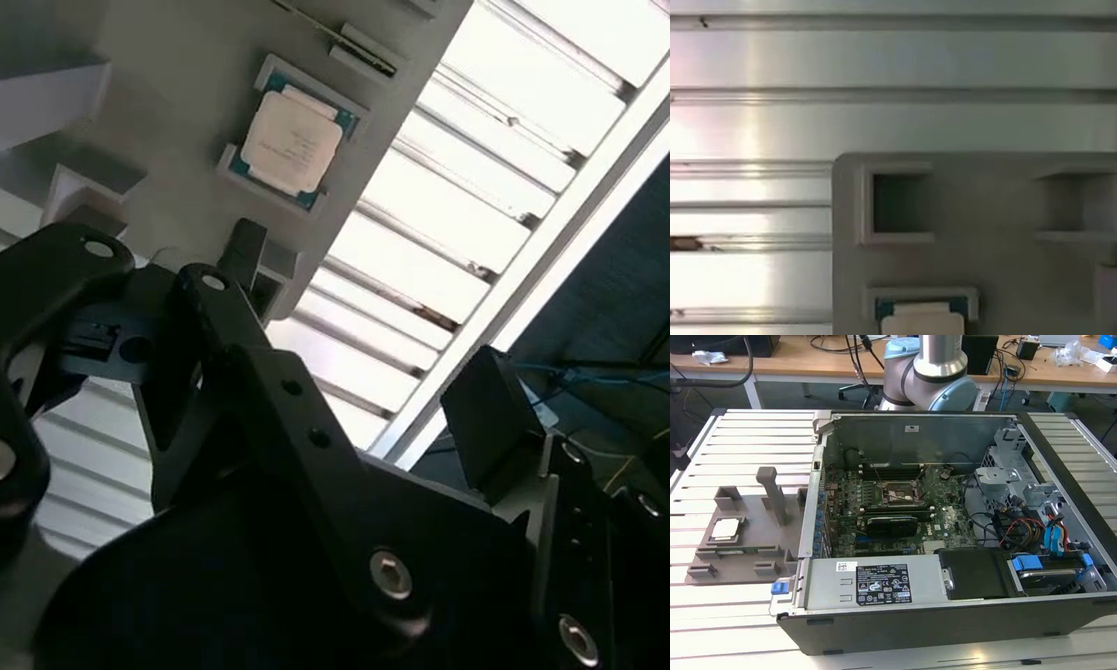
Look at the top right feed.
Operator: Check whether the distance from the camera to the spot at pixel <764, 199> is below 70 cm.
Robot: Yep
Operator: Is the spot at pixel <1105, 104> less than 18 cm away from where the picture was taken?
Robot: Nope
Operator: Does the spot at pixel <934, 104> lie beyond 60 cm of the camera?
Robot: Nope
Operator: Give me the range from the camera to the spot at pixel <857, 233>. Answer in centimetres.
Robot: Roughly 30.5 cm
Operator: the depth at the spot at pixel <1055, 17> (centimetres)?
Robot: Roughly 34.6 cm
Operator: Please tell me the depth of the spot at pixel <894, 147> as seen from the camera. Answer in centimetres.
Robot: Roughly 33.0 cm
